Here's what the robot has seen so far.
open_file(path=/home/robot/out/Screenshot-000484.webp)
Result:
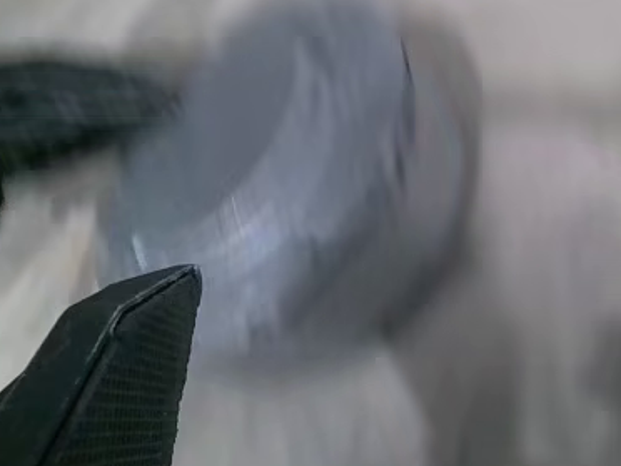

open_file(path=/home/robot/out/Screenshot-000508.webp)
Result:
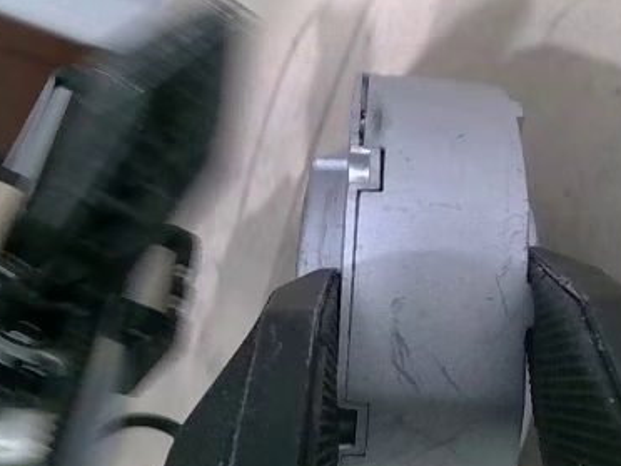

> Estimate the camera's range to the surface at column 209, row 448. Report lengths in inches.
2.6 in.
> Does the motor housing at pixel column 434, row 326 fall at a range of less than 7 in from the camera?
Yes.
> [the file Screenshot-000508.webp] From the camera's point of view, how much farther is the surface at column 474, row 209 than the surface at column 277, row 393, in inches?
1.0 in.
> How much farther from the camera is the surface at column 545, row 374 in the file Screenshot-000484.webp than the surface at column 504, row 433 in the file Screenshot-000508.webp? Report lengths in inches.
1.4 in.
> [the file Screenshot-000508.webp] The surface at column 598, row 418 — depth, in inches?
2.6 in.
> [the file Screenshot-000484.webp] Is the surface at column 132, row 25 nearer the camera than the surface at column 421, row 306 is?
No.
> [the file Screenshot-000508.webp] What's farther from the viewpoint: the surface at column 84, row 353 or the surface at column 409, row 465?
The surface at column 84, row 353.
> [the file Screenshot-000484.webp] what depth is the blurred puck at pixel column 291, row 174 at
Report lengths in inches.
5.8 in.
